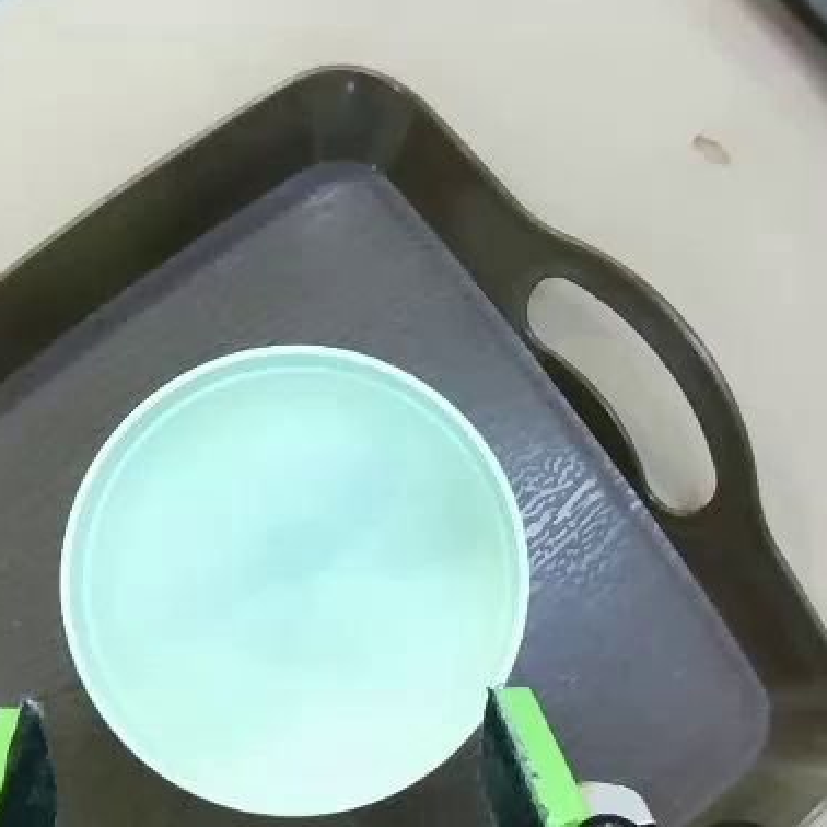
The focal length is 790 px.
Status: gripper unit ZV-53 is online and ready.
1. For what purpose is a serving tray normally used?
A serving tray is normally used for carrying food, drinks or dishes.
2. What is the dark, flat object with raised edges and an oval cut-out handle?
A tray
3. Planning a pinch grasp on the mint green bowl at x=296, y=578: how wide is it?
4.5 inches
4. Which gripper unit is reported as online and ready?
ZV-53
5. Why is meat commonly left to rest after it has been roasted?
Resting allows the meat to retain more of its juices when it is carved.
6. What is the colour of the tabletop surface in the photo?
The tabletop surface is a pale cream or beige colour.
